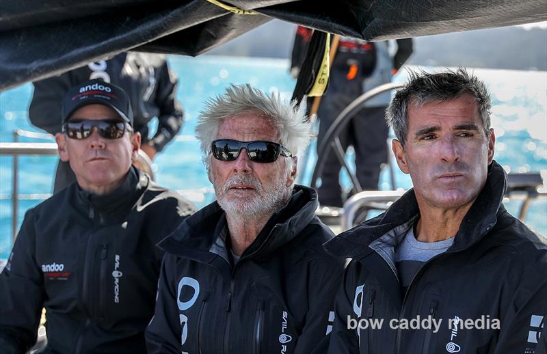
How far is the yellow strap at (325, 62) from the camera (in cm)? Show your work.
Endpoints: (330, 34), (310, 96)
Real size ≈ 23.3 cm
Apparent size = √((330 - 310)² + (96 - 34)²) = 65 px
Focal length ≈ 710 px
Depth = focal length × real size / apparent size = 710 × 23.3 / 65 = 254.5 cm
